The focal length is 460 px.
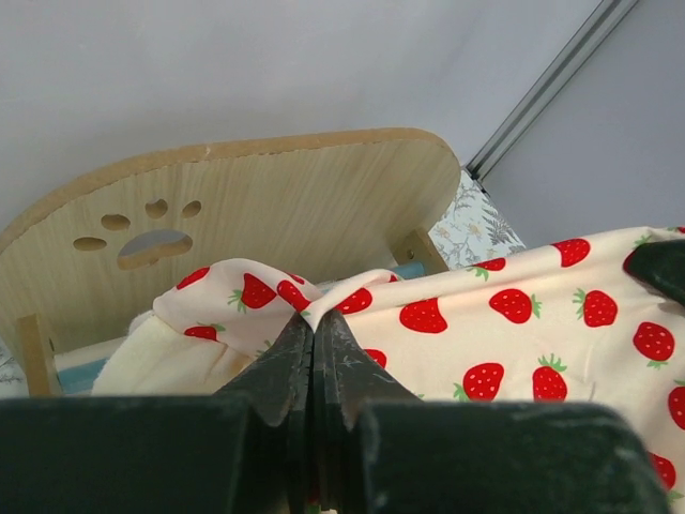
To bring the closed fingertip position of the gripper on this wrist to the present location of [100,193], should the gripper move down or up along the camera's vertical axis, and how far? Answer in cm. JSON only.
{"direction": "up", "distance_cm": 5.4}

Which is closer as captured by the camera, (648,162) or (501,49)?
(501,49)

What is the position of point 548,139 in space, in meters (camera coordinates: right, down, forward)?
(0.308, -0.176, 0.699)

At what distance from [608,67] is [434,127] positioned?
24.1 cm

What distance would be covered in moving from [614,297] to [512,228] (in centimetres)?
63.0

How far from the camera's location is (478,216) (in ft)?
2.33

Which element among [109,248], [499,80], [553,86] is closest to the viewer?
[109,248]

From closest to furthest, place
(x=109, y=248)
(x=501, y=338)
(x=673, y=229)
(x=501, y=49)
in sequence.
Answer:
(x=501, y=338)
(x=673, y=229)
(x=109, y=248)
(x=501, y=49)

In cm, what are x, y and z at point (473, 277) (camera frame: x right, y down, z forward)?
(5.0, 0.8, 17.6)

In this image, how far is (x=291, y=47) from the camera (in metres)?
0.35

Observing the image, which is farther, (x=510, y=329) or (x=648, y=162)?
(x=648, y=162)

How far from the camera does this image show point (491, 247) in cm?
68.4

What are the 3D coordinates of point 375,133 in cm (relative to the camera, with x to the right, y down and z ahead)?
(2.2, -8.3, 31.1)

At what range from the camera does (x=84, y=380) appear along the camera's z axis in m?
0.32

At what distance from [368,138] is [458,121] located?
1.195ft

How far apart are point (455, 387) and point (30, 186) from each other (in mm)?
316

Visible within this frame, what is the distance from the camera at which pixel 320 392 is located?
3.13 inches

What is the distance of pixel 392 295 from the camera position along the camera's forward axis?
16.0cm

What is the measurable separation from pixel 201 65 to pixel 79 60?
0.08 m

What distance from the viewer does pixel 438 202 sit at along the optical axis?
0.44 meters

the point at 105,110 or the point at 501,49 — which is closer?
the point at 105,110

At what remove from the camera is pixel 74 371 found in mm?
313

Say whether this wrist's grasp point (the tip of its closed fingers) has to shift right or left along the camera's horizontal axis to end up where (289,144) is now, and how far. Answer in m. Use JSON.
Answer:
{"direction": "left", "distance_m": 0.025}

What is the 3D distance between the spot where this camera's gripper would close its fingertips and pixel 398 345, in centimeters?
3.0

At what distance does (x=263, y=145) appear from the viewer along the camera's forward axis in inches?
10.67

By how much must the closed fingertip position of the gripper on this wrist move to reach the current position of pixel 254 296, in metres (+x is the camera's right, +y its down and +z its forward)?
(-0.022, -0.007, 0.003)

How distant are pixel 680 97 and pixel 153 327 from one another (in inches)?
25.99
